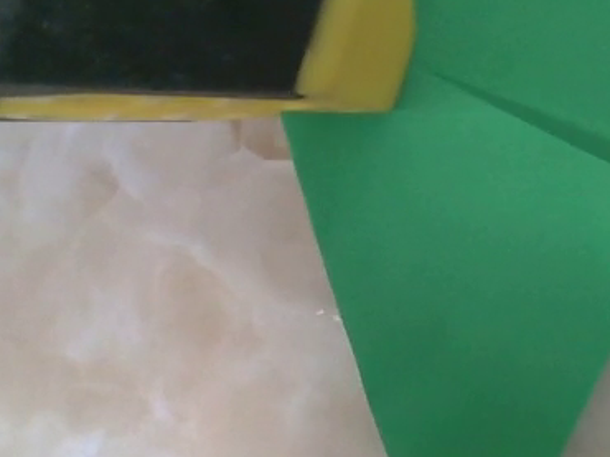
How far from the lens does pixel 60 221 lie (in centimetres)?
17.3

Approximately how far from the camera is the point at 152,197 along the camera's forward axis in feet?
0.543

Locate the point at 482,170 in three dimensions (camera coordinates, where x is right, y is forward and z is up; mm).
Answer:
(39, 139, 13)

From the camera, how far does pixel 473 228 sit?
5.37 inches

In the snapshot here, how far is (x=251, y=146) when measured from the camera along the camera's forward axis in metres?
0.160

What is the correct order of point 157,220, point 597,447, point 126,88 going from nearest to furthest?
point 126,88 → point 597,447 → point 157,220

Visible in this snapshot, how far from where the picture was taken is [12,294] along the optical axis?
17.2cm

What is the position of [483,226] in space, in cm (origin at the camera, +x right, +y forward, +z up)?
(3.8, 13.6, 0.0)

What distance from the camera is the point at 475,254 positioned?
0.135 meters

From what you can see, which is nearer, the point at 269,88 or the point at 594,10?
the point at 269,88

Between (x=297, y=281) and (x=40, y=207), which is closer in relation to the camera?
(x=297, y=281)

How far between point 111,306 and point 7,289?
0.101 feet

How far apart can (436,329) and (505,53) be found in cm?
6.3

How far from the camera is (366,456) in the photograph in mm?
133

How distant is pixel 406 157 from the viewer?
0.145 meters

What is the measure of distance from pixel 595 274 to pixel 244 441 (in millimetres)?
83

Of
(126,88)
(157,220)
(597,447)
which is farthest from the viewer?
(157,220)

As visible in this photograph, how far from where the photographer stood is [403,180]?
144 millimetres

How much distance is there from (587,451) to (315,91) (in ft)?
0.305

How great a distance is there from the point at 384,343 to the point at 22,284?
95mm

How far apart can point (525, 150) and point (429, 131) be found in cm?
2.2

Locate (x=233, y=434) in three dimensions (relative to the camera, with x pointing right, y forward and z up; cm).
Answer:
(-1.6, 14.4, -4.6)
